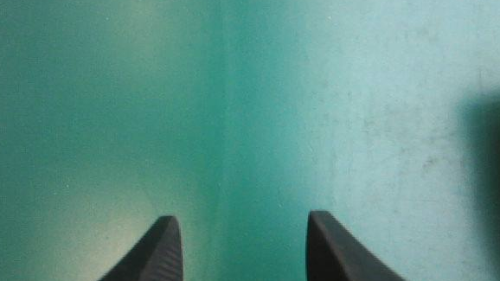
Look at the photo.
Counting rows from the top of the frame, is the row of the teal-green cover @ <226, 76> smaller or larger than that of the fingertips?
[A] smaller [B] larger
[A]
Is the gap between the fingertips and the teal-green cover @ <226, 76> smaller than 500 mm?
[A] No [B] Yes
[B]
